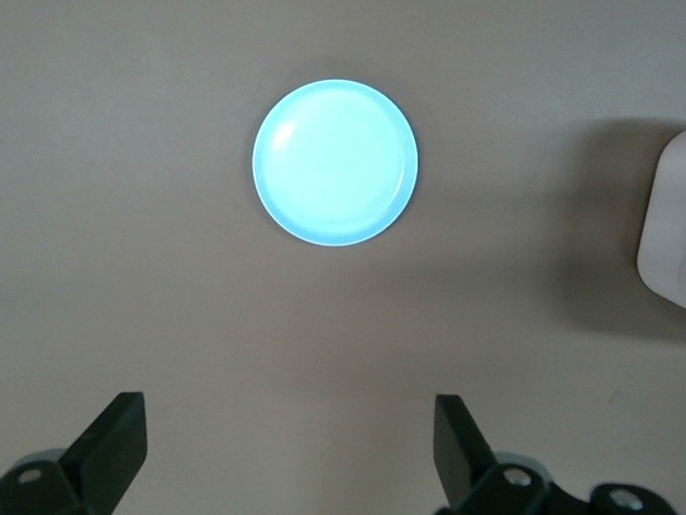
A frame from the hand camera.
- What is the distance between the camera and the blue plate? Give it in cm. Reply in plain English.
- 56.3 centimeters or so.
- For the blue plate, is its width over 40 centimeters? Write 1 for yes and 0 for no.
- 0
